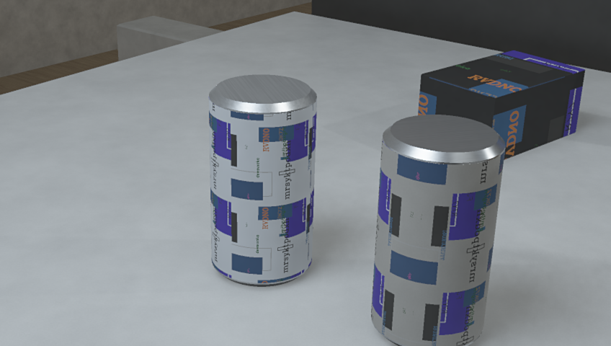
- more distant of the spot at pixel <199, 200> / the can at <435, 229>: The spot at pixel <199, 200>
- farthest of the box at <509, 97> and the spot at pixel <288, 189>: The box at <509, 97>
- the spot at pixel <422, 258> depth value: 0.48 meters
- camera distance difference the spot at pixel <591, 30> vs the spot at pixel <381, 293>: 0.58 meters
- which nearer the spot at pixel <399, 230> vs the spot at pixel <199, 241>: The spot at pixel <399, 230>
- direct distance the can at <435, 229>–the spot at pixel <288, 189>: 0.11 meters
